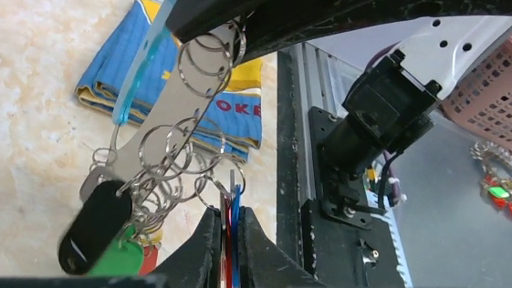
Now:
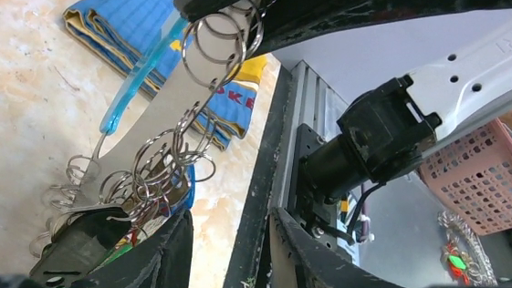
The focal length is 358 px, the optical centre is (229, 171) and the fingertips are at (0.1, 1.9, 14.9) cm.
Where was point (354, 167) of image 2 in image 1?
[369, 143]
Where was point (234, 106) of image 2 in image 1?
[243, 120]
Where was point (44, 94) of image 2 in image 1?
[82, 171]
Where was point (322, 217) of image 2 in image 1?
[350, 196]
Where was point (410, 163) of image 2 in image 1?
[421, 131]
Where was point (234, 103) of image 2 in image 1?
[242, 116]
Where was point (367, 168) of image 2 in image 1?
[382, 142]
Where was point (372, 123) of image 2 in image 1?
[376, 104]
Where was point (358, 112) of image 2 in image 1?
[360, 96]
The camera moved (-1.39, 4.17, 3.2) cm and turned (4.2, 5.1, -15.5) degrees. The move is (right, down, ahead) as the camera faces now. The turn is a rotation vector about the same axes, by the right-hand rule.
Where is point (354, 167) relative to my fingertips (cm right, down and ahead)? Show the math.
Match in image 1: (369, 143)
Lens distortion: small
Corrected for the turn = (369, 143) rotated by (-4.2, -5.1, 15.5) degrees = (333, 203)
Disparity in y = 203 - 167 = 36 px
Pixels from centre = 203 - 171 = 32 px
Depth = (focal length * move down - pixels from centre * move ahead) / disparity = (358 * 4.17 - 32 * 3.2) / 36 = (1492.86 - 102.4) / 36 = 1390.46 / 36 = 38.6 cm
Right of the camera = (x - centre x) * depth / focal length = (354 - 229) * 38.6 / 358 = 13.5 cm
Down from the camera = (y - centre y) * depth / focal length = (167 - 171) * 38.6 / 358 = -0.4 cm
Offset = (right, down, depth) - fingertips = (13.5, -0.4, 38.6) - (0.1, 1.9, 14.9) = (13.4, -2.3, 23.7) cm
Between the fingers? no
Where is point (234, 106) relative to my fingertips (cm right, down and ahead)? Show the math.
Match in image 1: (243, 120)
Lens distortion: small
Corrected for the turn = (243, 120) rotated by (-4.2, -5.1, 15.5) degrees = (221, 148)
Disparity in y = 148 - 106 = 42 px
Pixels from centre = 148 - 171 = -23 px
Depth = (focal length * move down - pixels from centre * move ahead) / disparity = (358 * 4.17 - (-23) * 3.2) / 42 = (1492.86 - (-73.6)) / 42 = 1566.46 / 42 = 37.3 cm
Right of the camera = (x - centre x) * depth / focal length = (234 - 229) * 37.3 / 358 = 0.5 cm
Down from the camera = (y - centre y) * depth / focal length = (106 - 171) * 37.3 / 358 = -6.8 cm
Offset = (right, down, depth) - fingertips = (0.5, -6.8, 37.3) - (0.1, 1.9, 14.9) = (0.4, -8.7, 22.4) cm
Between the fingers? no
